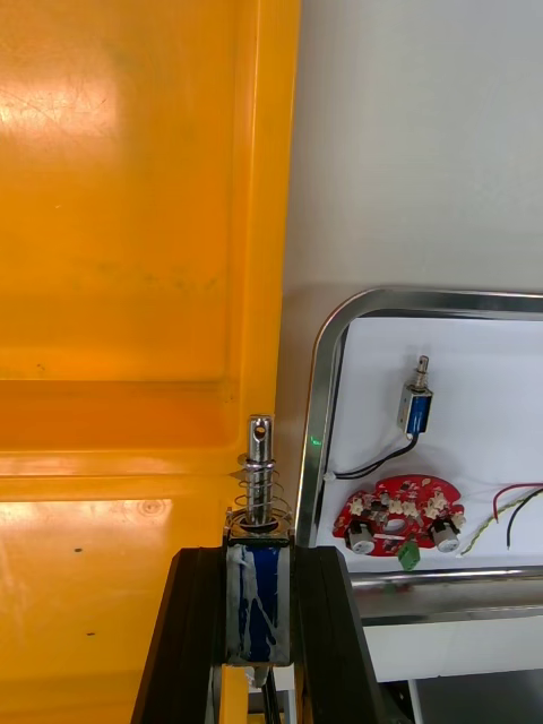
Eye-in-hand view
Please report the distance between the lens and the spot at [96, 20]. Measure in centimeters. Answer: Around 20.1 cm.
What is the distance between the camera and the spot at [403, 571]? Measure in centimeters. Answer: Around 35.1 cm.
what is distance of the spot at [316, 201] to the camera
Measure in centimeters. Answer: Around 24.3 cm.
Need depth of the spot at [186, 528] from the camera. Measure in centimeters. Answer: Around 31.3 cm.
